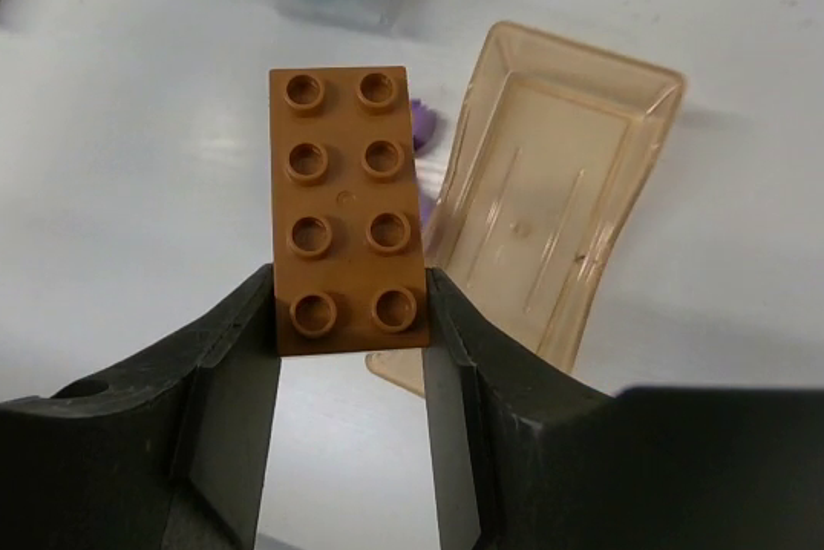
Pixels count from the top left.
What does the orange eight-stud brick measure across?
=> 31 millimetres wide.
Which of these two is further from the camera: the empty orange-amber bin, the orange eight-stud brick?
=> The empty orange-amber bin is deeper.
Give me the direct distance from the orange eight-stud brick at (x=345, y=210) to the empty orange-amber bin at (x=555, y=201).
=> 196 millimetres or so.
